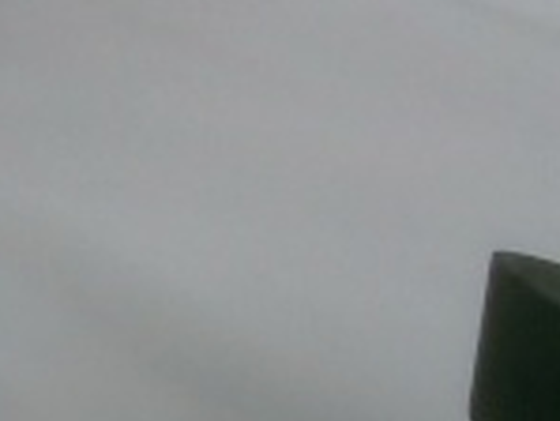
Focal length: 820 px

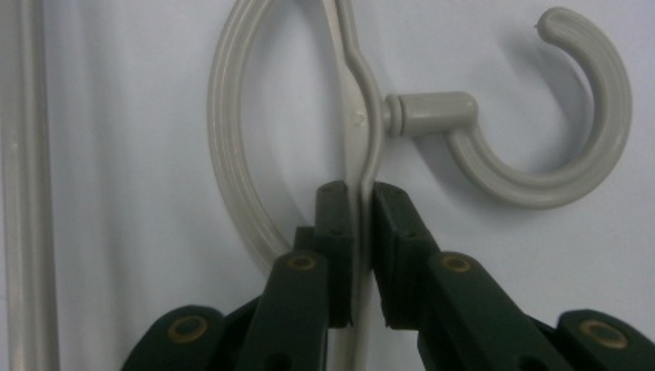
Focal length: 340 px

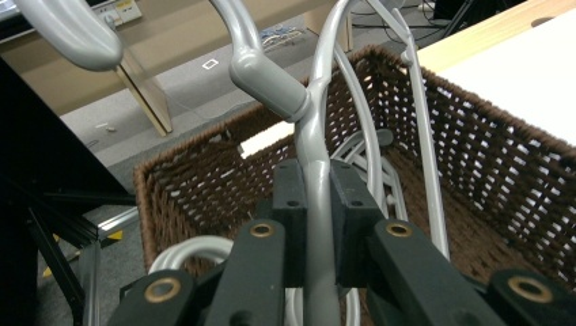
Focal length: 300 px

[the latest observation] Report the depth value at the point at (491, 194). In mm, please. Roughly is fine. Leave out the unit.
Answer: 244
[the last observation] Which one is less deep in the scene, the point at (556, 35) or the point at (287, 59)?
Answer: point at (556, 35)
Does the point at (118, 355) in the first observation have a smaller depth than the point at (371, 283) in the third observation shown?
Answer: No
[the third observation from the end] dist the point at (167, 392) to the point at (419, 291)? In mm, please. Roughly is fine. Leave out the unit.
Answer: 86
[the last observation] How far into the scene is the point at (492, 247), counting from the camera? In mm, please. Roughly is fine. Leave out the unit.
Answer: 252
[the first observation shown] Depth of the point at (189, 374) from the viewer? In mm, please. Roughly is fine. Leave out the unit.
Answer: 229
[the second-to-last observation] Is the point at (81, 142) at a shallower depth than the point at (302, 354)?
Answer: No
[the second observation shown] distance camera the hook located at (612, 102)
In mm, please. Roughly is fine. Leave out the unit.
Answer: 97
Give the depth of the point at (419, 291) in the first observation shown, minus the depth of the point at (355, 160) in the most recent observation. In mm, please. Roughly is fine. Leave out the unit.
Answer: -57
